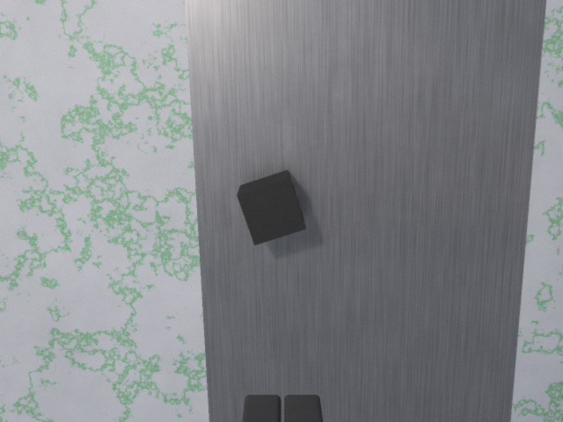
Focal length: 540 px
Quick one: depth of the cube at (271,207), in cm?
Around 39.7 centimeters

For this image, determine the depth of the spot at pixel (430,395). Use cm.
Around 47.8 centimeters

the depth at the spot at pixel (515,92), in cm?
Around 42.0 centimeters

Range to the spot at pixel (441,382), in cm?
Around 47.5 centimeters

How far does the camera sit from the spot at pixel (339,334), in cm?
Around 46.4 centimeters

